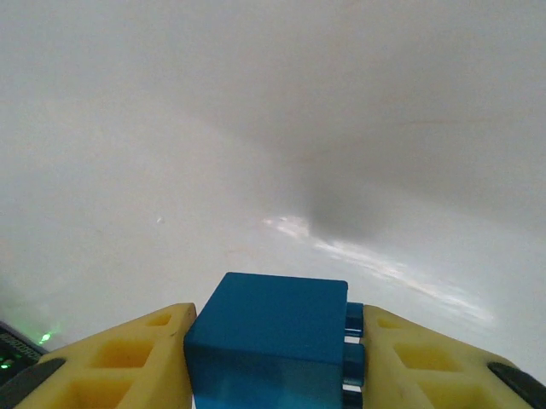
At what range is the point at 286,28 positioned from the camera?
12.3 centimetres

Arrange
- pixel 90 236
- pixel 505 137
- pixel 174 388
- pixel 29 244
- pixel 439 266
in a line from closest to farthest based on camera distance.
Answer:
pixel 174 388 → pixel 505 137 → pixel 439 266 → pixel 90 236 → pixel 29 244

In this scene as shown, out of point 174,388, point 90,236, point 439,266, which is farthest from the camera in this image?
point 90,236

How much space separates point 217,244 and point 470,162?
0.374 ft

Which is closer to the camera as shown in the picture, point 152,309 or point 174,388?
point 174,388

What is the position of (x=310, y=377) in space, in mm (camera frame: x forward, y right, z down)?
(73, 9, 38)

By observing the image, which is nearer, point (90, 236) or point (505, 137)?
point (505, 137)

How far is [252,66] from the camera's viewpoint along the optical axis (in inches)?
5.19

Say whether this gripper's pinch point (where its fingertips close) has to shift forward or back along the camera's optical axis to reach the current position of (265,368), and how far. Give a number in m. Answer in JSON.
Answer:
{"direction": "back", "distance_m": 0.020}

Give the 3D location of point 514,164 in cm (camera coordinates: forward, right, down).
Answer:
(11.1, 8.2, -1.3)

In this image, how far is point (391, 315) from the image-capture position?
8.5 cm

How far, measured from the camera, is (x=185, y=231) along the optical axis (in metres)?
0.172

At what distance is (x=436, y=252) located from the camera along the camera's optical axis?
0.130 m

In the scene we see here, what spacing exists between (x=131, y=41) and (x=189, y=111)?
1.59 inches

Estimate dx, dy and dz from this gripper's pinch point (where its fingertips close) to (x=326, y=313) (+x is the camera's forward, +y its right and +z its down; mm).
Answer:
(-10, 12, -6)

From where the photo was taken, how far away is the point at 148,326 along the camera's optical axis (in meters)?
0.078

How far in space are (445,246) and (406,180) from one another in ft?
0.099

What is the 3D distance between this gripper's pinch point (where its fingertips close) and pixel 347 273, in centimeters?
6.2

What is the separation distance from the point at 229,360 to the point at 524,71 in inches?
4.70

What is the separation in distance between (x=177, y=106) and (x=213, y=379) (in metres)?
0.115

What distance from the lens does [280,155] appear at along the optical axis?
140 mm

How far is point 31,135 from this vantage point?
19.0cm

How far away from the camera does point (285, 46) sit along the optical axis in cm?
12.5

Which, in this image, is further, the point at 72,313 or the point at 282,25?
the point at 72,313

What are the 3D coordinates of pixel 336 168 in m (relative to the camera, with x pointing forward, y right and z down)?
(0.133, 0.026, -0.014)

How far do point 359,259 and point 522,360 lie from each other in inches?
2.90

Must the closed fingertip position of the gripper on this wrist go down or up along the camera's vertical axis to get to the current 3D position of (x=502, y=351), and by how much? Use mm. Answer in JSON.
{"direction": "down", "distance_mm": 25}
